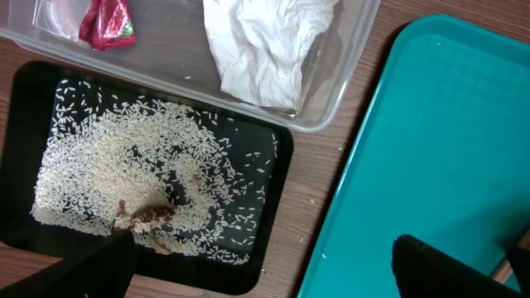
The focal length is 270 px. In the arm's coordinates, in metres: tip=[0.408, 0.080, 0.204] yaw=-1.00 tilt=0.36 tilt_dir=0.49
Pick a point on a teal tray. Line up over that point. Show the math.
Teal tray: at (435, 182)
Going straight down, the gripper lands at: (259, 162)
Gap right in the image ≈ 0.204 m
Gap up in the image ≈ -0.023 m
Image right, in the arm's axes = (cos(yaw), sin(yaw)) = (cos(-1.00), sin(-1.00)) = (0.540, -0.841)
Image up, in the arm's axes = (-sin(yaw), cos(yaw)) = (0.841, 0.540)
Move = gap right · image right + gap up · image up = 0.204 · (0.540, -0.841) + (-0.023) · (0.841, 0.540) = (0.091, -0.184) m
New position = tip + move = (0.408, 0.080) + (0.091, -0.184) = (0.499, -0.104) m
Length of the move = √(0.091² + (-0.184)²) = 0.205 m
Lined up before the move (within 0.02 m)? 0.205 ≥ 0.02, so no
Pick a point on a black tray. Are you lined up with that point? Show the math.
Black tray: at (195, 271)
Going straight down, the gripper lands at: (259, 162)
Gap right in the image ≈ -0.073 m
Gap up in the image ≈ -0.131 m
Image right, in the arm's axes = (cos(yaw), sin(yaw)) = (cos(-1.00), sin(-1.00)) = (0.540, -0.841)
Image up, in the arm's axes = (-sin(yaw), cos(yaw)) = (0.841, 0.540)
Move = gap right · image right + gap up · image up = -0.073 · (0.540, -0.841) + (-0.131) · (0.841, 0.540) = (-0.150, -0.009) m
New position = tip + move = (0.408, 0.080) + (-0.150, -0.009) = (0.258, 0.071) m
Length of the move = √((-0.150)² + (-0.009)²) = 0.150 m
Lined up (within 0.02 m)? 0.150 ≥ 0.02, so no
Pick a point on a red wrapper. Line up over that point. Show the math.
Red wrapper: at (105, 29)
Going straight down, the gripper lands at: (259, 162)
Gap right in the image ≈ -0.151 m
Gap up in the image ≈ 0.134 m
Image right, in the arm's axes = (cos(yaw), sin(yaw)) = (cos(-1.00), sin(-1.00)) = (0.540, -0.841)
Image up, in the arm's axes = (-sin(yaw), cos(yaw)) = (0.841, 0.540)
Move = gap right · image right + gap up · image up = -0.151 · (0.540, -0.841) + 0.134 · (0.841, 0.540) = (0.031, 0.199) m
New position = tip + move = (0.408, 0.080) + (0.031, 0.199) = (0.439, 0.279) m
Length of the move = √(0.031² + 0.199²) = 0.201 m
Lined up before the move (within 0.02 m)? 0.201 ≥ 0.02, so no
